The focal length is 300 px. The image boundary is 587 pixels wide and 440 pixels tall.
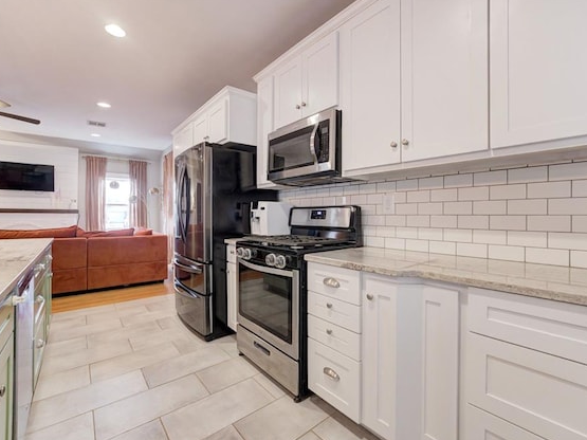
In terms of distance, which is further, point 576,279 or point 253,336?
point 253,336

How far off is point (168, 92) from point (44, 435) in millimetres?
3424

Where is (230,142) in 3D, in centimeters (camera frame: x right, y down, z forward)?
(-57, -69, 263)

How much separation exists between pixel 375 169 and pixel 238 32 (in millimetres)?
1667

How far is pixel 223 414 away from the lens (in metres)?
1.66

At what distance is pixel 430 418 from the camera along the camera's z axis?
127 cm

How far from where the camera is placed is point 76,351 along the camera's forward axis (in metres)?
2.35

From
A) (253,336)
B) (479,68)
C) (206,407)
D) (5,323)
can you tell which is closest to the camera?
(5,323)

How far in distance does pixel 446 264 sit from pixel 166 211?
20.6 feet

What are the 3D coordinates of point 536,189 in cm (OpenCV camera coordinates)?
(115, -14, 142)

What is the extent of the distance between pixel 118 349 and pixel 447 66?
298cm

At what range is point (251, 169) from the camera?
2.76 metres

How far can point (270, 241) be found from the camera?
2.06m

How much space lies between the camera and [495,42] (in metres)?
1.26

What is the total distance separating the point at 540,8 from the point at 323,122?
3.69ft

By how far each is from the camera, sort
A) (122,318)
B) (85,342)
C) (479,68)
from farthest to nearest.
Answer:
(122,318) → (85,342) → (479,68)

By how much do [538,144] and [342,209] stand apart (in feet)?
3.84

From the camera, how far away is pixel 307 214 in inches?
96.6

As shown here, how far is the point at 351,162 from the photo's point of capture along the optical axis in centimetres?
185

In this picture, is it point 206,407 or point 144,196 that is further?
point 144,196

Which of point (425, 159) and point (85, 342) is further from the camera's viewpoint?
point (85, 342)

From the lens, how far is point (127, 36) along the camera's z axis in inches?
96.2

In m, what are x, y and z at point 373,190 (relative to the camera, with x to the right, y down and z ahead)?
(0.57, -0.21, 2.12)
